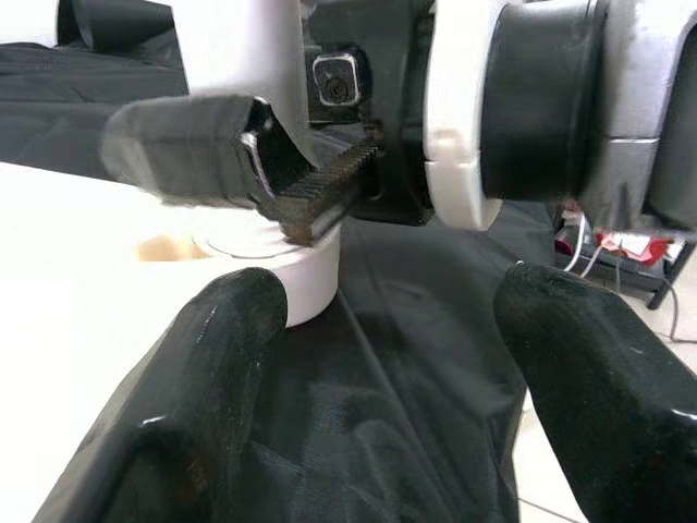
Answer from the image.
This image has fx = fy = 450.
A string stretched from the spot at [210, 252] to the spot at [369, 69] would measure 80 millimeters.
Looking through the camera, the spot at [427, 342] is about 158 millimeters away.
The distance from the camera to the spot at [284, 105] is 104 millimeters.
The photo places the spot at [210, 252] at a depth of 143 millimeters.
